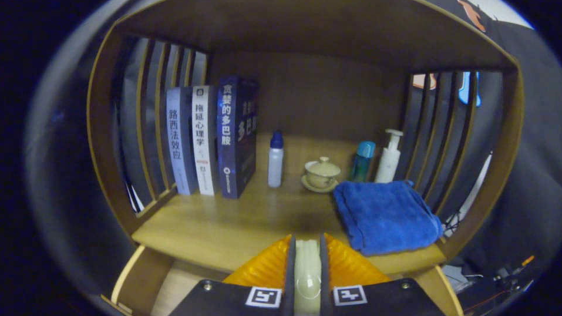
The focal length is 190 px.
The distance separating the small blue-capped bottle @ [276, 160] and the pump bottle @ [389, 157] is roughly 10in.
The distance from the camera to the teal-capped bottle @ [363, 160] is 16in.
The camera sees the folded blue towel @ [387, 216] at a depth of 10in.
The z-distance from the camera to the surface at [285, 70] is 17in.
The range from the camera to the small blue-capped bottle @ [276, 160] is 16in.
